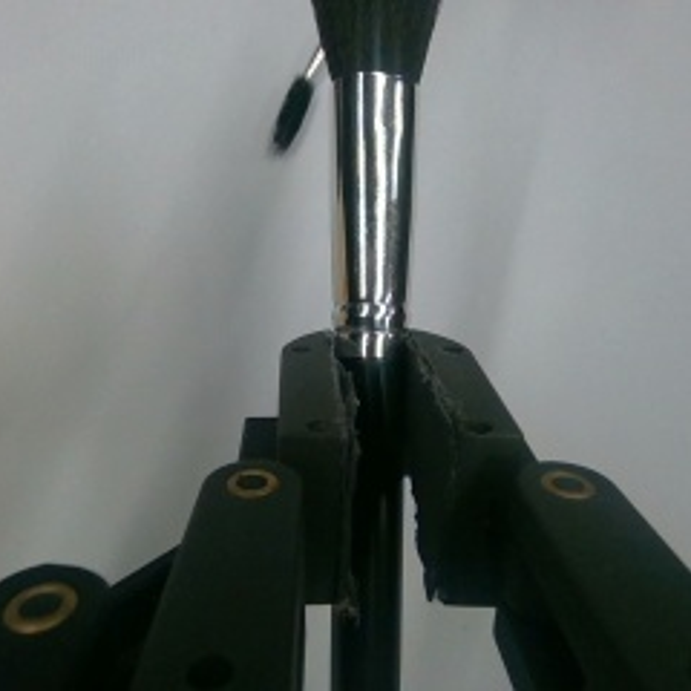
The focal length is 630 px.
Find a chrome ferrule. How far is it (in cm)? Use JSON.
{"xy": [372, 96], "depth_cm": 9.4}
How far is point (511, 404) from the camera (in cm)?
17.6
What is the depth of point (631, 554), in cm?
6.0
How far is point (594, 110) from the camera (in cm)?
20.4
